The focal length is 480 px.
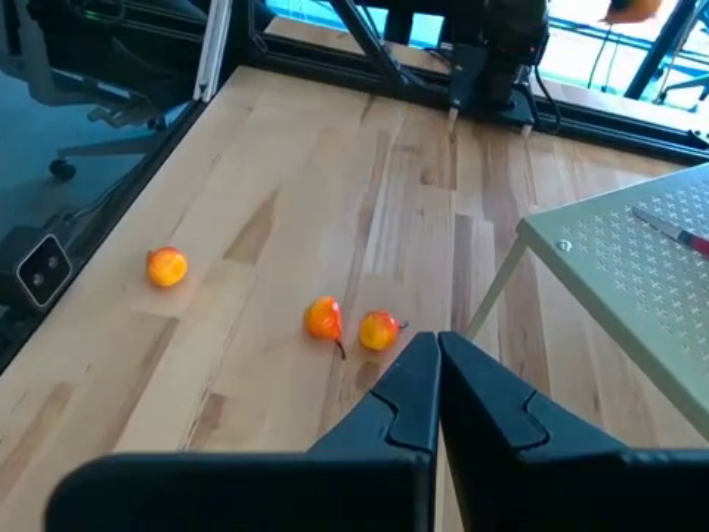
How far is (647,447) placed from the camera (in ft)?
1.19

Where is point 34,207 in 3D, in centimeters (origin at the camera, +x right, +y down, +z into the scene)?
(-100.9, -18.5, 160.8)

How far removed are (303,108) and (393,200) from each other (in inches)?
7.86

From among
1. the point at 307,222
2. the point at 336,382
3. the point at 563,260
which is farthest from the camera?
the point at 307,222

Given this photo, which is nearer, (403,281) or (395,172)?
(403,281)

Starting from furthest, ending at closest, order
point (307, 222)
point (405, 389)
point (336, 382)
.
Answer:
point (307, 222) → point (336, 382) → point (405, 389)

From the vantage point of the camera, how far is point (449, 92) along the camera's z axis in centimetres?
66.3

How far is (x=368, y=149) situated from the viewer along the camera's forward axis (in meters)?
0.59

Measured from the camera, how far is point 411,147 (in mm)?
606

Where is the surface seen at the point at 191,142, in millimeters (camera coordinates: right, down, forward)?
(-181, -138, 553)

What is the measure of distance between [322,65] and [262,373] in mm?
481

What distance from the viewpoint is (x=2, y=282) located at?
13.79 inches

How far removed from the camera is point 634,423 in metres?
0.38

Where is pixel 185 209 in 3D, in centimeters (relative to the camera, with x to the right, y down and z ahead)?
(-16.3, -5.5, 48.2)

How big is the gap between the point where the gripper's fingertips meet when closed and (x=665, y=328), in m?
0.20

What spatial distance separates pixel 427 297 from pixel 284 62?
42.5 centimetres

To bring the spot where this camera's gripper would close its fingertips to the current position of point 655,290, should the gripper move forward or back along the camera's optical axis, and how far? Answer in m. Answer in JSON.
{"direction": "forward", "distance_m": 0.157}

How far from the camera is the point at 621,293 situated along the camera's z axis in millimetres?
259

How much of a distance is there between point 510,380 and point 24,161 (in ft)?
6.78

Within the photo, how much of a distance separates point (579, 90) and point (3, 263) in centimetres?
79.4

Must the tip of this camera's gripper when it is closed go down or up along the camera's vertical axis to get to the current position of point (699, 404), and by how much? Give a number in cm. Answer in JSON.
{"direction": "down", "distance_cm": 4.9}

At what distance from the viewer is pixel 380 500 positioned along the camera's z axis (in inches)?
1.38

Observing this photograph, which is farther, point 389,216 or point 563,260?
point 389,216

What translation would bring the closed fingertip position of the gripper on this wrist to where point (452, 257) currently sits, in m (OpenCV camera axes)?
(0.080, -0.027, 0.374)

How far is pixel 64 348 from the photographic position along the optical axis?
1.211 feet

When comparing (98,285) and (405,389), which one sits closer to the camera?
(405,389)

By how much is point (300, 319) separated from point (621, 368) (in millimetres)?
290
